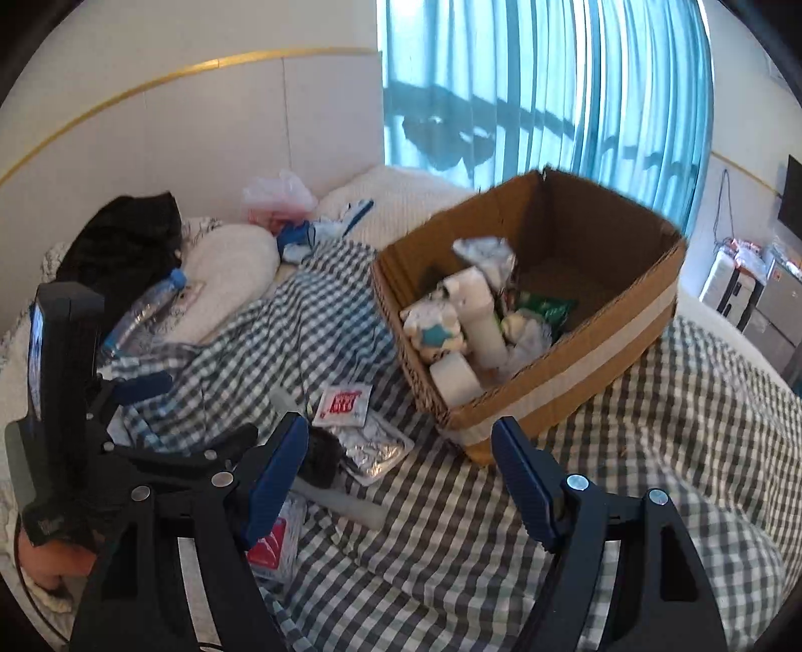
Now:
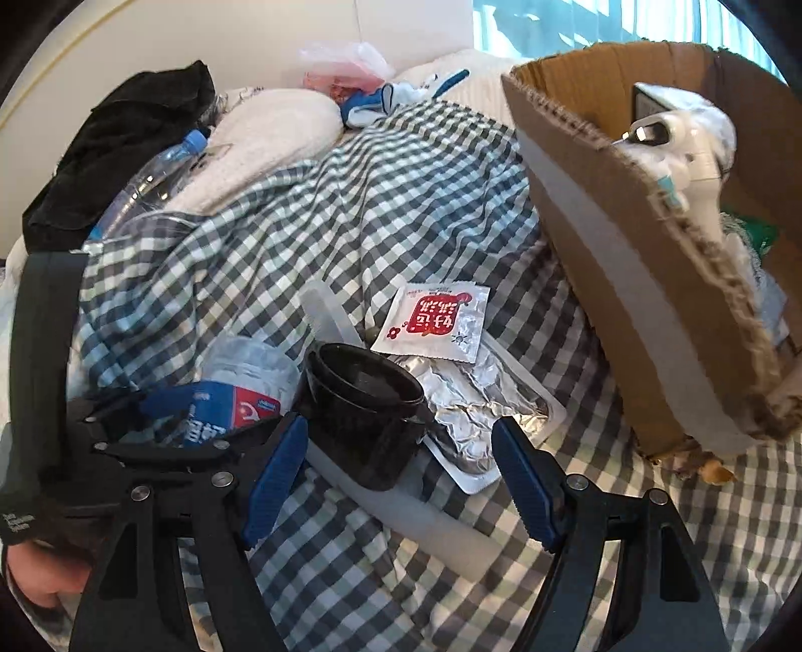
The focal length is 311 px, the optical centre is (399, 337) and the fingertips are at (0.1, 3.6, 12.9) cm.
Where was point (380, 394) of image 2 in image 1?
[317, 442]
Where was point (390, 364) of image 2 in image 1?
[322, 431]
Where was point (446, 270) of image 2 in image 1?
[350, 376]
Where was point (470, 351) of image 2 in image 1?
[362, 420]
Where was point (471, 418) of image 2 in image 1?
[364, 451]
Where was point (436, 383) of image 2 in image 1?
[345, 437]
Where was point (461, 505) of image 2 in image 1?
[365, 493]
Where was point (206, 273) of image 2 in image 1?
[209, 382]
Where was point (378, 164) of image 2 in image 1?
[306, 306]
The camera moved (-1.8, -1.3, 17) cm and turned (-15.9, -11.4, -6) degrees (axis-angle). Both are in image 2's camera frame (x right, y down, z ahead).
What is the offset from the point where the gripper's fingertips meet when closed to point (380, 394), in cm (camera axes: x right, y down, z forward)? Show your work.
Same point in image 1: (317, 442)
Lens distortion: too large to triangulate
Estimated depth ≈ 14.0 cm
Right of the camera = (x − centre x) × depth ÷ focal length = (380 − 399) × 14.0 ÷ 311 = -0.9 cm
Down from the camera = (y − centre y) × depth ÷ focal length = (394 − 337) × 14.0 ÷ 311 = 2.6 cm
From the fingertips = (right, down, depth) − fingertips = (-0.9, 2.6, 14.0) − (0.1, 3.6, 12.9) = (-1.0, -1.0, 1.1) cm
Between the fingers? maybe
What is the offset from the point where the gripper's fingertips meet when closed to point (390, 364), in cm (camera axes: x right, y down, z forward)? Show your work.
Same point in image 1: (322, 431)
Lens distortion: too large to triangulate
Estimated depth ≈ 15.4 cm
Right of the camera = (x − centre x) × depth ÷ focal length = (390 − 399) × 15.4 ÷ 311 = -0.4 cm
Down from the camera = (y − centre y) × depth ÷ focal length = (364 − 337) × 15.4 ÷ 311 = 1.3 cm
From the fingertips = (right, down, depth) − fingertips = (-0.4, 1.3, 15.4) − (0.1, 3.6, 12.9) = (-0.5, -2.3, 2.5) cm
Between the fingers? no
